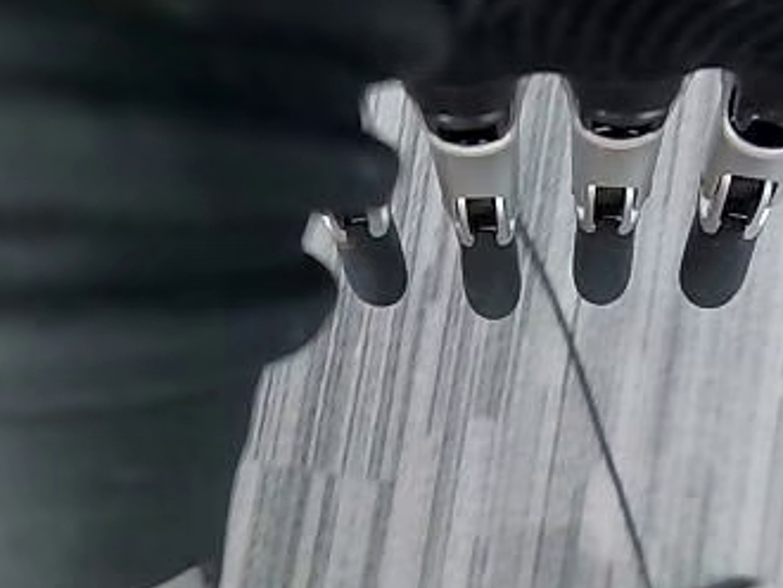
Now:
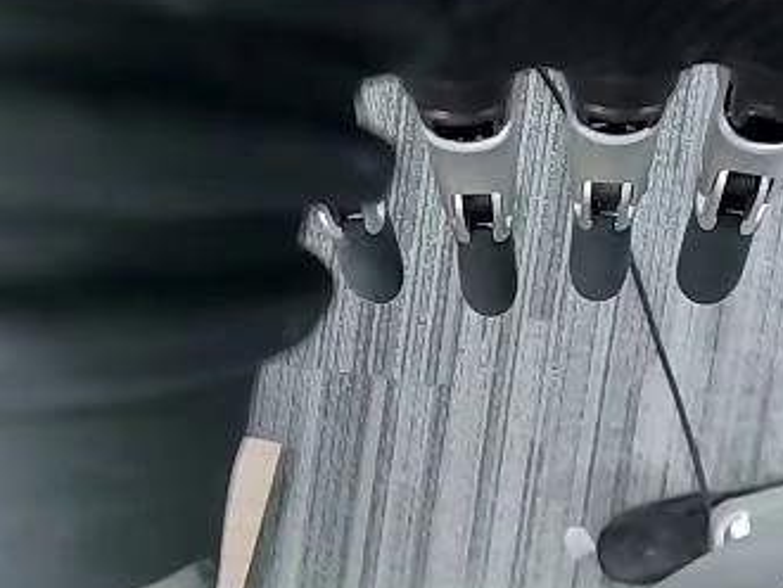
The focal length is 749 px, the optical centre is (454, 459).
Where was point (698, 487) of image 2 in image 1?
out of view
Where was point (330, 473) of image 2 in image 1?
[262, 568]
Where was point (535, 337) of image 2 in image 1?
[480, 435]
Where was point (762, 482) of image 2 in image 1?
[705, 586]
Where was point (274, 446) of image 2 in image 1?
hidden
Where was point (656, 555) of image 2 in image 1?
out of view
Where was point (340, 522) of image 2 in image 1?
out of view
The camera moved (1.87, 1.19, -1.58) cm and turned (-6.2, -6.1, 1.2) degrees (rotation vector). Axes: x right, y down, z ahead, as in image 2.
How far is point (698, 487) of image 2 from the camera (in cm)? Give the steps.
Match in image 1: out of view, so can't triangulate
Depth by eye: about 60.2 cm
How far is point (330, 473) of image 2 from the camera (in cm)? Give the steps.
Match in image 1: (262, 568)
Lens distortion: small
Corrected for the turn = (262, 568) rotated by (6.2, 6.1, -1.2) degrees = (348, 488)
Shift in x = 348 - 330 = 18 px
Pixels from centre = 348 - 454 = -106 px
Depth = (focal length * move right - pixels from centre * move ahead) / shift = (749 * 1.87 - (-106) * (-1.58)) / 18 = (1400.63 - 167.48) / 18 = 1233.15 / 18 = 68.5 cm
